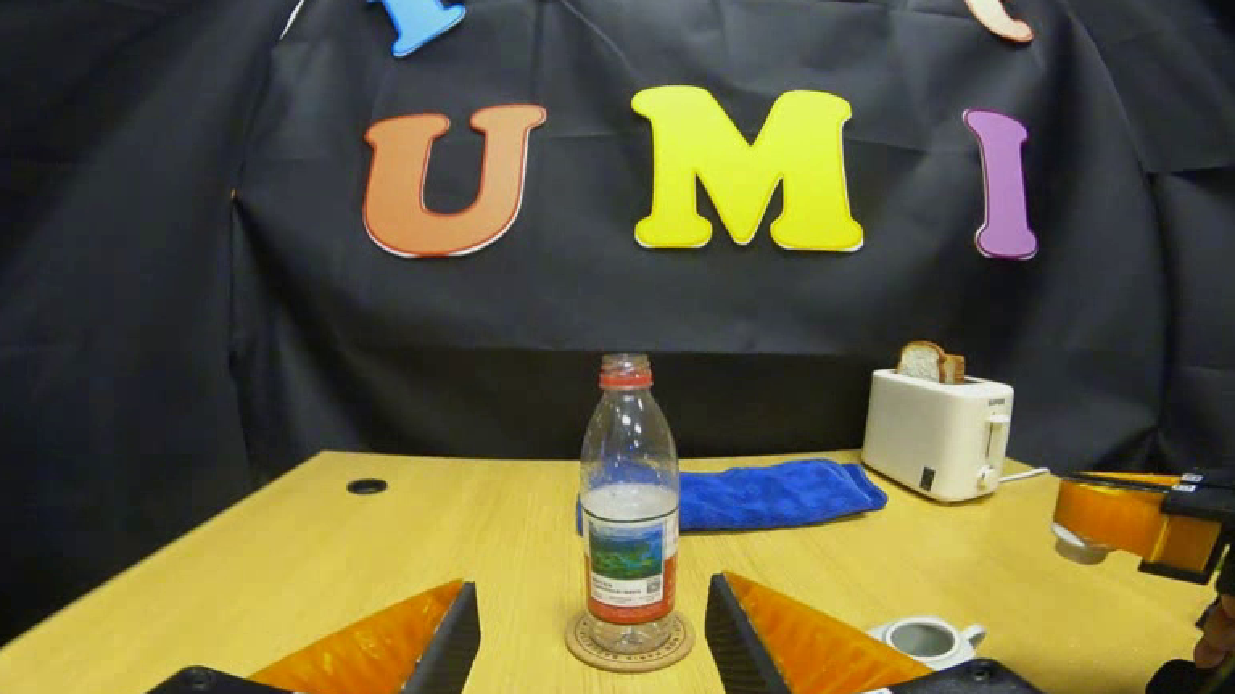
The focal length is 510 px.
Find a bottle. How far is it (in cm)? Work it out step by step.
Location: (628, 446)
Edges: (580, 503), (678, 503)
Apparent span = 678 − 580 = 98 px
True span ≈ 5.5 cm
Depth = focal length × true span / apparent span = 510 × 5.5 / 98 = 28.6 cm
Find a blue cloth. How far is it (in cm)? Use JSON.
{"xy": [807, 490], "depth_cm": 52.0}
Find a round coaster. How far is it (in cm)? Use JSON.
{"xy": [628, 664], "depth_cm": 27.0}
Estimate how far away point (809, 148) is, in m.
0.654
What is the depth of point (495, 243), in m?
0.690
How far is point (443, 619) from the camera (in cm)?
11.4
